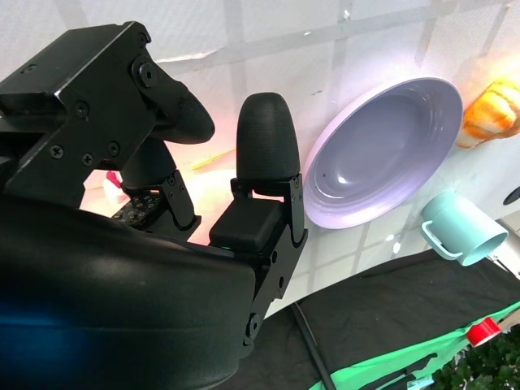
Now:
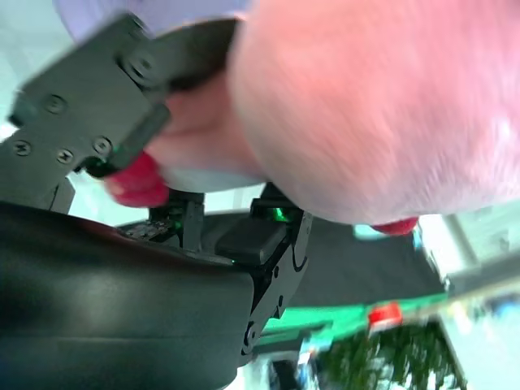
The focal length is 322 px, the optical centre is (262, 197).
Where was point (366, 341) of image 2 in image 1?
[455, 374]
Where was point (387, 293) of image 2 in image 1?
[479, 311]
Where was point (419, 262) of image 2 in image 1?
[493, 273]
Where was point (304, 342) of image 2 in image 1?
[409, 386]
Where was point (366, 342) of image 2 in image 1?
[456, 375]
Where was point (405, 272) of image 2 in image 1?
[485, 286]
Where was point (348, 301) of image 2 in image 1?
[447, 328]
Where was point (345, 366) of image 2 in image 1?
out of view
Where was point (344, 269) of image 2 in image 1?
[432, 300]
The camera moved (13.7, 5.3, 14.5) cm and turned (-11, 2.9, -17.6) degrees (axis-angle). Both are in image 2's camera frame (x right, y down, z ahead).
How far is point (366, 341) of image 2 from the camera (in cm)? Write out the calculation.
Same point in image 1: (455, 374)
Lens distortion: small
Corrected for the turn = (455, 374) rotated by (11, -2.9, 17.6) degrees = (371, 339)
Disparity in x = 371 - 366 = 5 px, too small to triangulate
Depth ~ 441.1 cm
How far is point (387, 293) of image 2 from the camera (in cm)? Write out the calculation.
Same point in image 1: (479, 311)
Lens distortion: small
Corrected for the turn = (479, 311) rotated by (11, -2.9, 17.6) degrees = (413, 295)
Disparity in x = 413 - 387 = 26 px
Pixels from centre = 413 - 262 = 151 px
Depth = (focal length * move right - pixels from centre * move ahead) / disparity = (322 * 13.7 - 151 * 14.5) / 26 = (4411.4 - 2189.5) / 26 = 2221.9 / 26 = 85.5 cm
